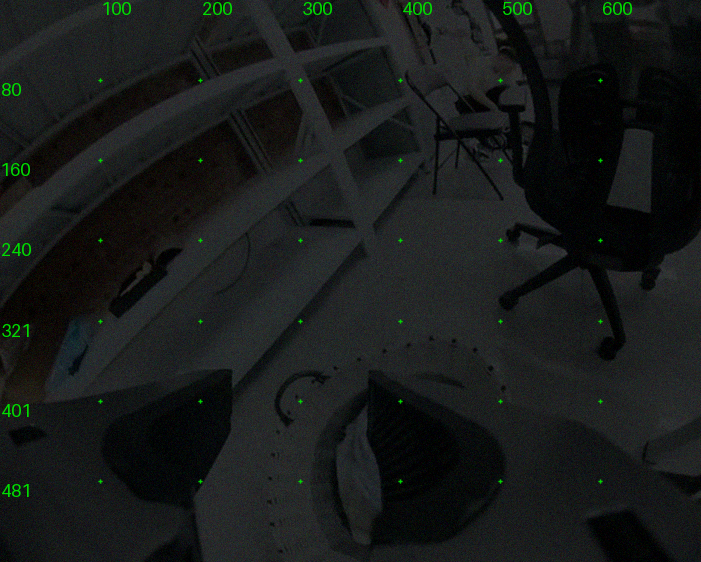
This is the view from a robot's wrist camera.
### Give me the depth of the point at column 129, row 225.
0.772 metres from the camera.

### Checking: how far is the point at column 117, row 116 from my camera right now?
0.565 metres from the camera.

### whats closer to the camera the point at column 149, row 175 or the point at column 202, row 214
It's the point at column 149, row 175.

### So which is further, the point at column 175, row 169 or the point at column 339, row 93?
The point at column 339, row 93 is deeper.

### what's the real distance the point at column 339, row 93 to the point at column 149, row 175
They're about 1.543 metres apart.

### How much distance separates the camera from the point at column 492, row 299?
Close to 0.824 metres.

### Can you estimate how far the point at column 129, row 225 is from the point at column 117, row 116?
Estimated: 0.566 metres.

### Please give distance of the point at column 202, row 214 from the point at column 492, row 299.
My estimate is 1.425 metres.

